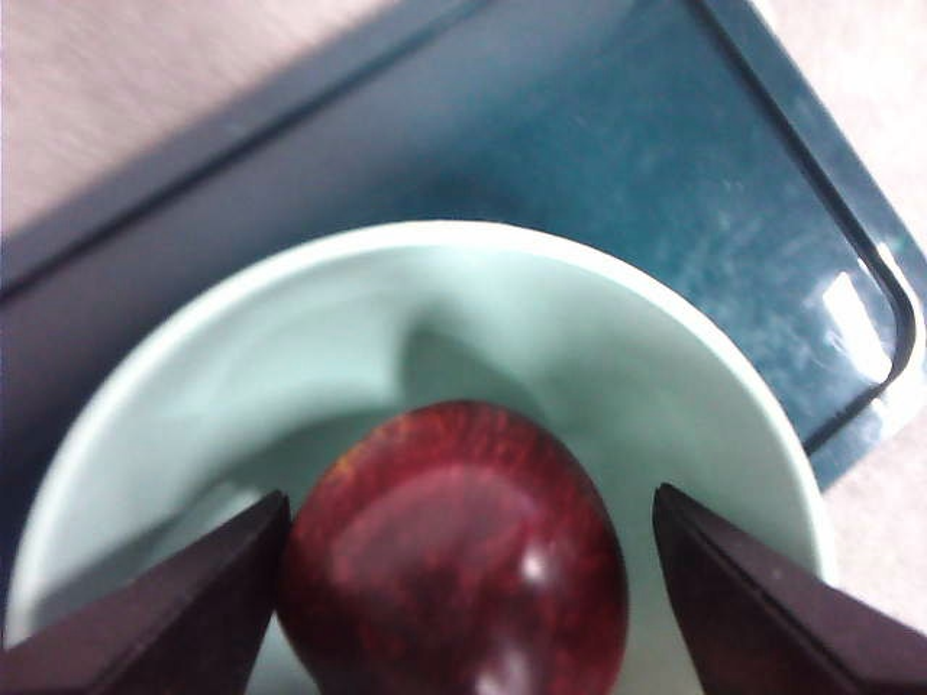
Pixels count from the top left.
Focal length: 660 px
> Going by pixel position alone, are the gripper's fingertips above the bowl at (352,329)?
No.
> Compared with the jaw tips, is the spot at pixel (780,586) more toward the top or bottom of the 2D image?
The spot at pixel (780,586) is nearer the bottom of the 2D image than the jaw tips.
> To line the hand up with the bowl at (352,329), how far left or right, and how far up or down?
0.03 meters left and 0.03 meters up, roughly.
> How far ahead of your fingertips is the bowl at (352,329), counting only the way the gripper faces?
0.02 meters from the fingertips.
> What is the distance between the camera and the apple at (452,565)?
About 0.09 meters from the camera.
